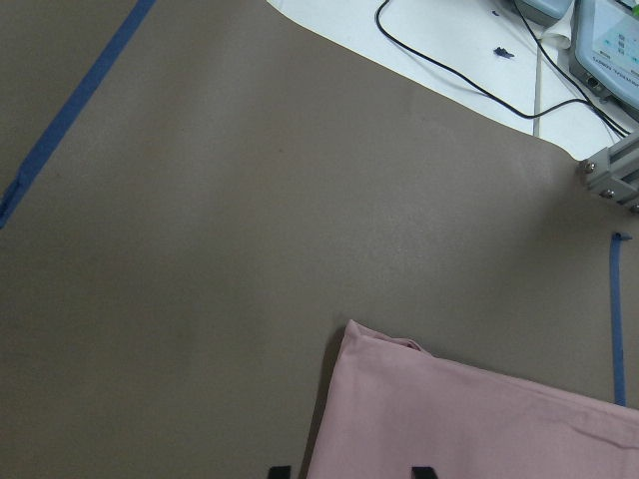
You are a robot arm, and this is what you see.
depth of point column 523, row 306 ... 32.3cm
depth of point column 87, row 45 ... 28.9cm
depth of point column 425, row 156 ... 34.8cm
